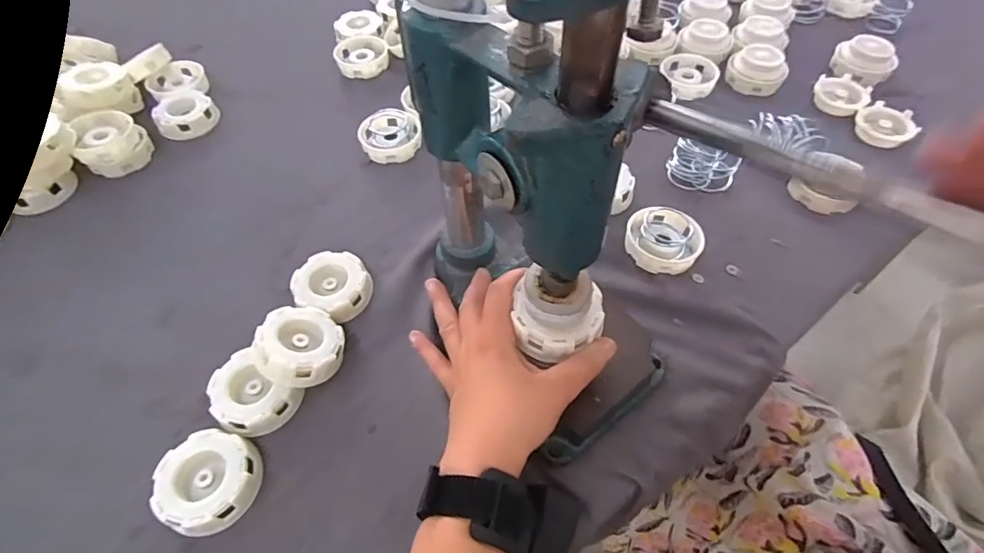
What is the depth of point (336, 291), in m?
0.428
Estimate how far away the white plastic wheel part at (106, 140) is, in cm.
53.8
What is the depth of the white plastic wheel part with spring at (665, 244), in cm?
45.2
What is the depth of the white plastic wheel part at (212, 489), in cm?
34.6
